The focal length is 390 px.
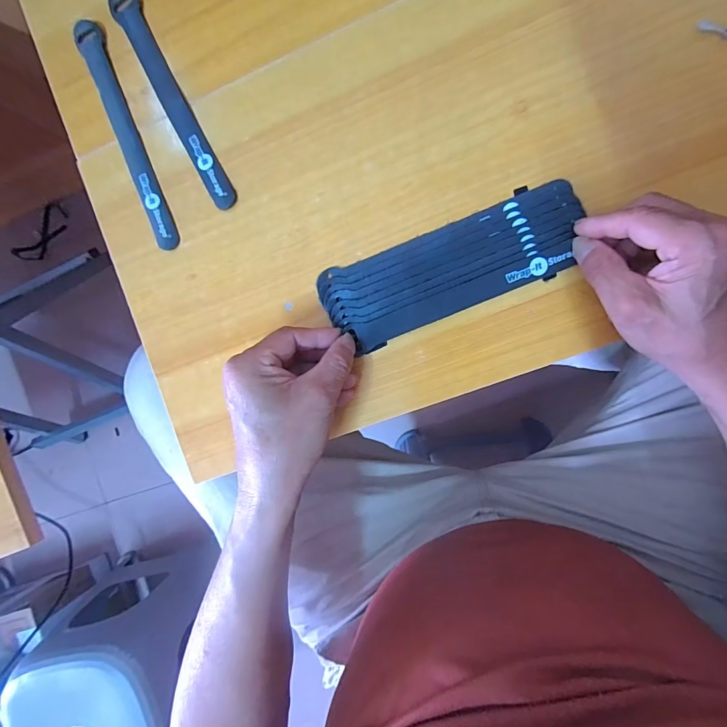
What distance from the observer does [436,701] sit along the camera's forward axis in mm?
241

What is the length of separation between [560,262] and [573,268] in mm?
11

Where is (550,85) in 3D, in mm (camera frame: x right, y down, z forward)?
(137, -203, 272)

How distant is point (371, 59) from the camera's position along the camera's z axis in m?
0.294

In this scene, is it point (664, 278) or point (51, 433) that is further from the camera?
point (51, 433)

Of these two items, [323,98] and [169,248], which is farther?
[169,248]

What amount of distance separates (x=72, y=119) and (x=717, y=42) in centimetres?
50.0

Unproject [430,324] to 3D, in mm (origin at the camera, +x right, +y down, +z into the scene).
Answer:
(52, -31, 301)

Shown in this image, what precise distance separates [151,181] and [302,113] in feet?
0.464

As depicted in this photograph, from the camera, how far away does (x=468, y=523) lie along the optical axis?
370mm

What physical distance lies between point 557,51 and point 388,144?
0.448ft

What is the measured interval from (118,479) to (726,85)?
1204 millimetres

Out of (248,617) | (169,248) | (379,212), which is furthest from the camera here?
(169,248)

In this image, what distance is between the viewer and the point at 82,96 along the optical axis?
335mm

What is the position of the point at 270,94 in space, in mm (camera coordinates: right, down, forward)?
(-74, -216, 308)

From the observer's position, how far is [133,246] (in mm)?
341

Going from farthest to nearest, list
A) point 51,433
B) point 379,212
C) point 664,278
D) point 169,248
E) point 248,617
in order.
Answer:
point 51,433
point 169,248
point 379,212
point 248,617
point 664,278

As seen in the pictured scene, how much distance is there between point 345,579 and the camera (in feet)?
1.269

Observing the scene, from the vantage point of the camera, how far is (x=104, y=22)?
329mm

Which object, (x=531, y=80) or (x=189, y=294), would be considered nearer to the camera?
(x=531, y=80)

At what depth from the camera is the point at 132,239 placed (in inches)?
13.38

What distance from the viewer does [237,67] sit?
312 mm
